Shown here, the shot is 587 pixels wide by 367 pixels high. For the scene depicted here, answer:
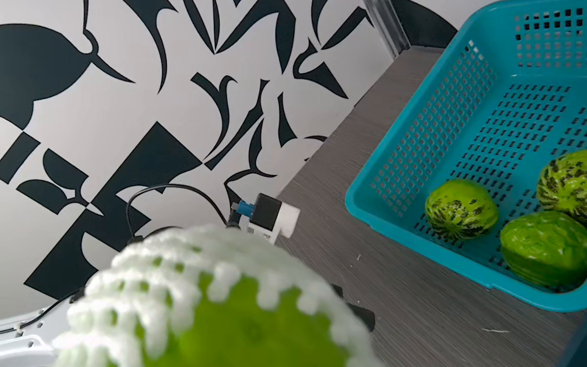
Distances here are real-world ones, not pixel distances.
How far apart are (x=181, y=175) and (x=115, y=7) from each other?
315mm

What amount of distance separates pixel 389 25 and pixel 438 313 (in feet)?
1.790

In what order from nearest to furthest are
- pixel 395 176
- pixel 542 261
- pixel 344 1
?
pixel 542 261 < pixel 395 176 < pixel 344 1

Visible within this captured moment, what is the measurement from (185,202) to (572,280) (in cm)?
59.7

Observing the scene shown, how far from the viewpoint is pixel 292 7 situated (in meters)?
0.669

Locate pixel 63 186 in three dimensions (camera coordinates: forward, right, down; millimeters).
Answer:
(570, -439, 5)

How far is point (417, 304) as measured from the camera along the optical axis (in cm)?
50.2

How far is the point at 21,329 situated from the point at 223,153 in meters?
0.474

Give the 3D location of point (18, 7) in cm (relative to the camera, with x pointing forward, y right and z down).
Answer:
(43.6, -41.5, -24.9)

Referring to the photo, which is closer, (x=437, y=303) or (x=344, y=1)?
(x=437, y=303)

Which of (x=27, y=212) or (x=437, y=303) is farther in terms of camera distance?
(x=27, y=212)

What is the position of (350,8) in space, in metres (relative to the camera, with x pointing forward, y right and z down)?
(0.731, 0.103, -0.329)

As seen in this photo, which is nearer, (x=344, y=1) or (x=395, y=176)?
(x=395, y=176)

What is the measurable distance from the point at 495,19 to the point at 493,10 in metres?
0.012

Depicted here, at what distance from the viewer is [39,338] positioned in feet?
1.002

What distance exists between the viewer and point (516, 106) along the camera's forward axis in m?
0.571

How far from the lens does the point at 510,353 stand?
426 millimetres

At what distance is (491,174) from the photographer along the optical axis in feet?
1.764

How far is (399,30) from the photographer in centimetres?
78.9

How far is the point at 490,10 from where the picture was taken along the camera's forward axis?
544 mm

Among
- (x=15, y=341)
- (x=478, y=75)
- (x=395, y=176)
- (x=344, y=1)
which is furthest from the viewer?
(x=344, y=1)

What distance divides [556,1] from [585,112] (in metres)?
0.134

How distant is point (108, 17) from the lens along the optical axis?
0.508m
